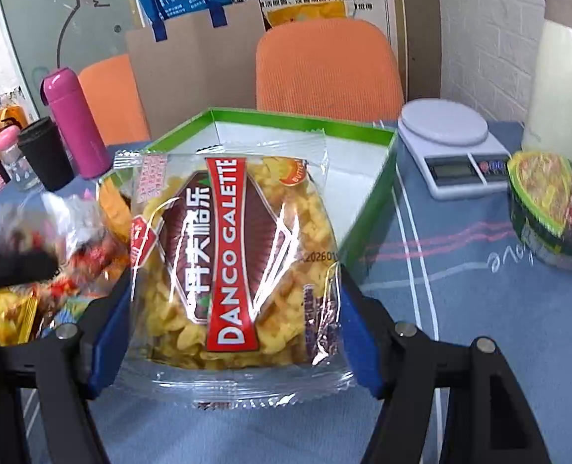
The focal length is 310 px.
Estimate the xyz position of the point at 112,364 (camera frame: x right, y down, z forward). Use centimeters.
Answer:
(-4.7, 4.0, 7.2)

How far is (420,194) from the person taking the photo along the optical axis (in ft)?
1.086

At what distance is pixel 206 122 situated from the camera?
423 millimetres

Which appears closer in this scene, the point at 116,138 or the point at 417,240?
the point at 417,240

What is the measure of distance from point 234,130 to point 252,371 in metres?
0.391

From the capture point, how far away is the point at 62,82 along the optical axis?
1.092 feet

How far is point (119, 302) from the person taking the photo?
84mm

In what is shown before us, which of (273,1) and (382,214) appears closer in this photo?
(382,214)

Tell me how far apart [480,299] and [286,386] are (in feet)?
0.684

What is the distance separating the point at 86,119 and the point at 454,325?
55.3cm

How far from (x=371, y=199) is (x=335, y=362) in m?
0.171

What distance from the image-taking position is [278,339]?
9.8 cm

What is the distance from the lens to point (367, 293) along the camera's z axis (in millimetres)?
250

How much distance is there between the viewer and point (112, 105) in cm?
85.5

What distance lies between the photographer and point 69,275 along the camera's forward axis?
232 millimetres

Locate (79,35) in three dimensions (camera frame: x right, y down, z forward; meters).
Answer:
(-0.872, -0.838, 0.891)

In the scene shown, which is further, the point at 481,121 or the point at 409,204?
the point at 481,121

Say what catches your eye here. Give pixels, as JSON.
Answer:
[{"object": "blue tablecloth", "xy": [495, 324]}]
